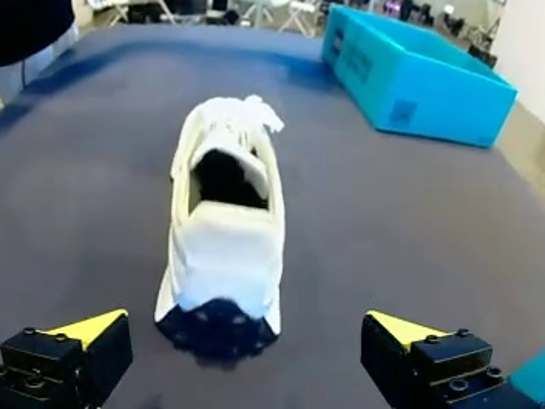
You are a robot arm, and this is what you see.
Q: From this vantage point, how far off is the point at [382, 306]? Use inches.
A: About 10.5 in.
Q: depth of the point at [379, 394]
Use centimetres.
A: Close to 20.6 cm.
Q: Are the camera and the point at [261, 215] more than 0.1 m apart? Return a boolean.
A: True
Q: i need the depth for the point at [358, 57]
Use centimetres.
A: Roughly 54.4 cm from the viewpoint.
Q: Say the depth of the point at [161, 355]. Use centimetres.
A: The camera is 20.4 cm from the point at [161, 355].
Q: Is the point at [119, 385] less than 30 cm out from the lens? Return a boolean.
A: True
